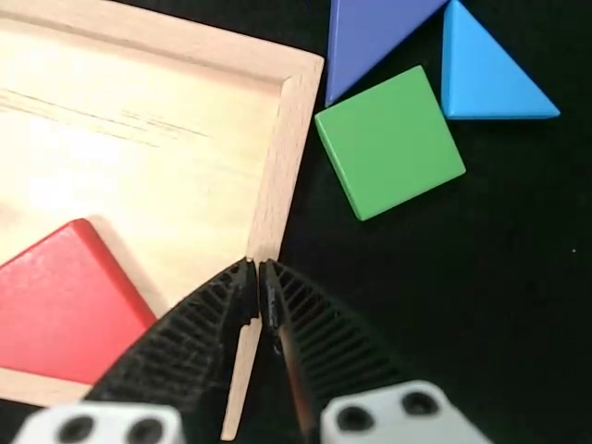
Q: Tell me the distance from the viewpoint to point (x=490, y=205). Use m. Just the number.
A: 0.138
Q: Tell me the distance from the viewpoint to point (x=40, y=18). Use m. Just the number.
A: 0.127
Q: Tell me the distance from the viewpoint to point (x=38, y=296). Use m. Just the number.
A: 0.131
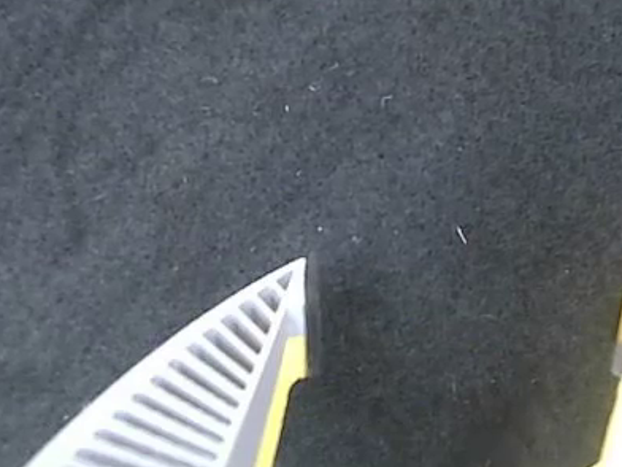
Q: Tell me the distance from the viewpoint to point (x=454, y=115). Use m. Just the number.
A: 0.158
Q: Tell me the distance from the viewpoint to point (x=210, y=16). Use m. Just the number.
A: 0.147
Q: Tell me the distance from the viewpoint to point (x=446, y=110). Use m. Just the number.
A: 0.157
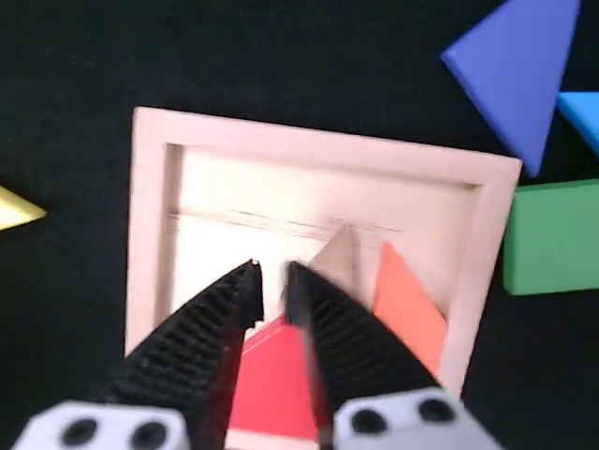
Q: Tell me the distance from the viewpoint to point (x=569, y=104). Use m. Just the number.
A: 0.131
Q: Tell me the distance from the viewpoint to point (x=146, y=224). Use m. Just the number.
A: 0.150
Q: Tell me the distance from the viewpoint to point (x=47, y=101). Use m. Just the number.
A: 0.148
